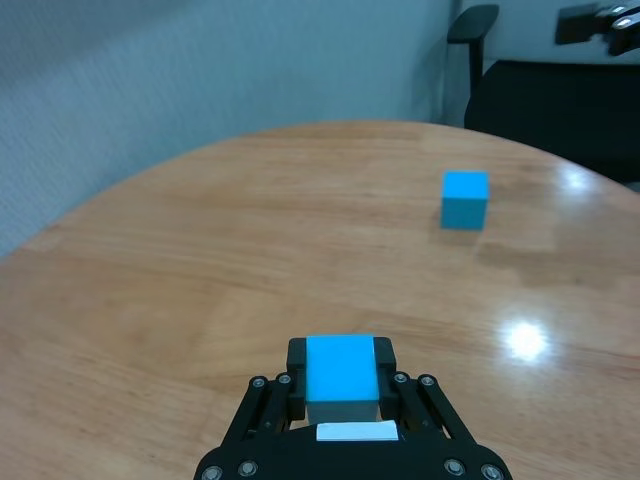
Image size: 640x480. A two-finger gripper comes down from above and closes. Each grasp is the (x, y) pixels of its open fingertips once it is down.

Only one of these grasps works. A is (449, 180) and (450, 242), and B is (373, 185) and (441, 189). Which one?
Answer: A

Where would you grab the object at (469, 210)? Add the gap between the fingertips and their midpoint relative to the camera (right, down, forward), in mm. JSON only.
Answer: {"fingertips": [[426, 208], [499, 210]], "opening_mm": 52, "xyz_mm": [109, -26, 291]}

